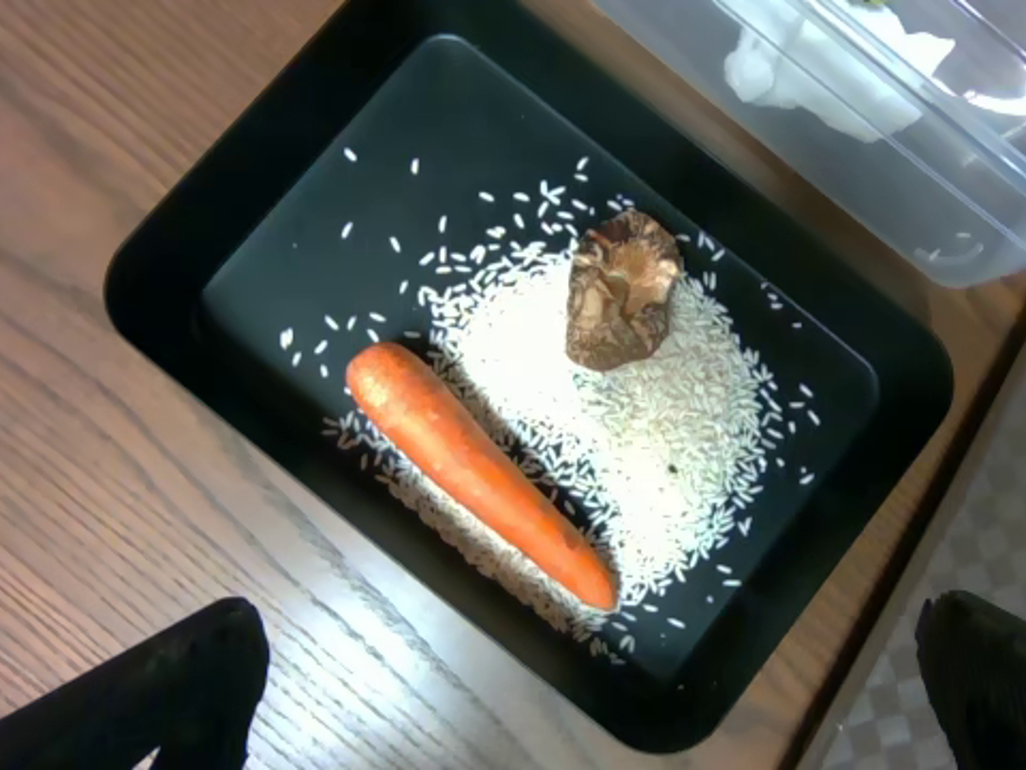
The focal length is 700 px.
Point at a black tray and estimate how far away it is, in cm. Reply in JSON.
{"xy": [434, 82], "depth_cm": 29.4}
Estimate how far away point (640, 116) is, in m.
0.27
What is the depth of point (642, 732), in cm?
25.2
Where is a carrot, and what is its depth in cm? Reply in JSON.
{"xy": [402, 394], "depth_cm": 25.1}
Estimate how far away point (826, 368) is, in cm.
29.1
